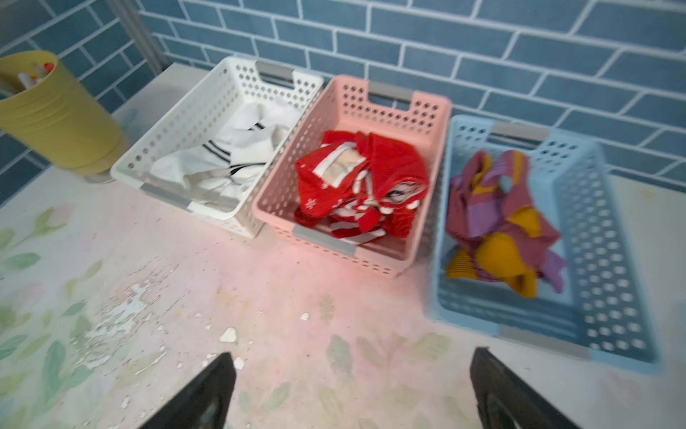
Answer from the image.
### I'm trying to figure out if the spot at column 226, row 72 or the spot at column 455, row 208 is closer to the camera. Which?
spot at column 455, row 208

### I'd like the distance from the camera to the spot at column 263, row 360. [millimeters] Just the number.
304

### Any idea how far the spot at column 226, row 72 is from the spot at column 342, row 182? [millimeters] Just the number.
335

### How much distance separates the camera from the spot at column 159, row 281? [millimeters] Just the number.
352

